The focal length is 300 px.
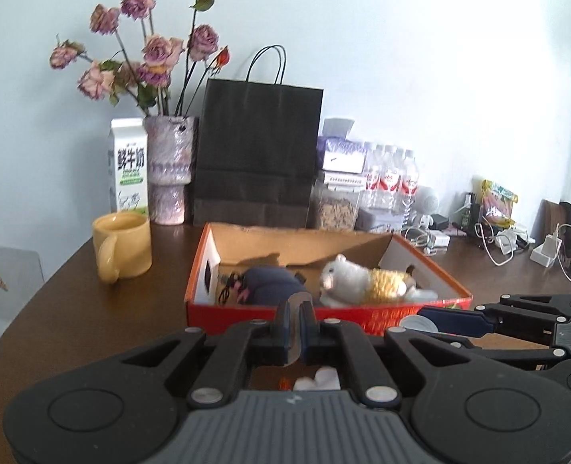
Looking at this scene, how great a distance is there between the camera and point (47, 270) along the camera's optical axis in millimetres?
727

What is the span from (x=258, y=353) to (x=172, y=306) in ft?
1.014

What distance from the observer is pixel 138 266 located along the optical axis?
0.415 meters

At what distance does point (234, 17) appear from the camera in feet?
1.940

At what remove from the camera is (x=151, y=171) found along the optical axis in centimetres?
57.8

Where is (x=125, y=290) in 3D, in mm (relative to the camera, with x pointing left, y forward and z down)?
(228, 376, 82)

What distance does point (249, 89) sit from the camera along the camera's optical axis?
0.579 metres

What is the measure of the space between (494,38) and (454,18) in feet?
0.632

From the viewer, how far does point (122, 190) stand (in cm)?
53.0

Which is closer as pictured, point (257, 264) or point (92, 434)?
point (92, 434)

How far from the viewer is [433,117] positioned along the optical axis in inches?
29.44

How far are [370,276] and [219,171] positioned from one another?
402 mm

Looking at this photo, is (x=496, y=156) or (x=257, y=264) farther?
(x=496, y=156)

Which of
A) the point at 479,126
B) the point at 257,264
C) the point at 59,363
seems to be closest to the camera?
the point at 59,363

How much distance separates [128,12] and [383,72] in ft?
2.070

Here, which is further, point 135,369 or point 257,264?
point 257,264

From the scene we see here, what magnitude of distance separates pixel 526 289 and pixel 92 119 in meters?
1.130

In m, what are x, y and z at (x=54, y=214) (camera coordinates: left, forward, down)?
(0.677, 0.677, -0.052)

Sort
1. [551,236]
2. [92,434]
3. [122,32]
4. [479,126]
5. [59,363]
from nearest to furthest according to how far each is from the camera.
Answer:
[92,434] → [59,363] → [122,32] → [551,236] → [479,126]

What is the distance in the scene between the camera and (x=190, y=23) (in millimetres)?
577

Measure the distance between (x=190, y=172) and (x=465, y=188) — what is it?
825mm

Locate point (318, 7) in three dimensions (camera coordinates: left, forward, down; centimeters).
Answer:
(-7.9, 60.6, -58.0)

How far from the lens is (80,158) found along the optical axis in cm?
64.6
